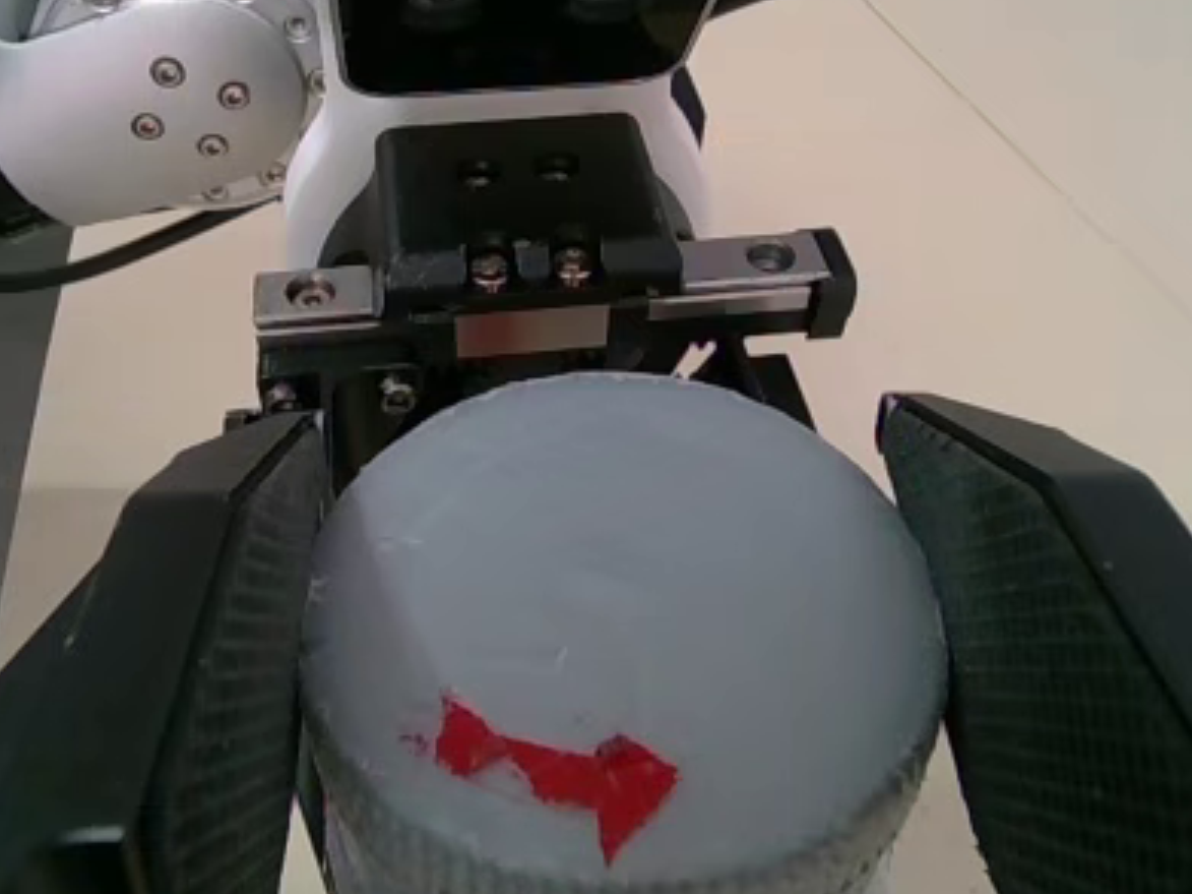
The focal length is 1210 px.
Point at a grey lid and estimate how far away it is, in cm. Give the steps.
Pixel: (596, 556)
Endpoints: (306, 668), (943, 668)
Apparent size = 943 - 306 = 637 px
Actual size ≈ 4.4 cm
Distance = focal length × actual size / apparent size = 1210 × 4.4 / 637 = 8.4 cm
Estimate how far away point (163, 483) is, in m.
0.08
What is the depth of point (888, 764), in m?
0.08
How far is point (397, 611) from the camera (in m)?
0.09
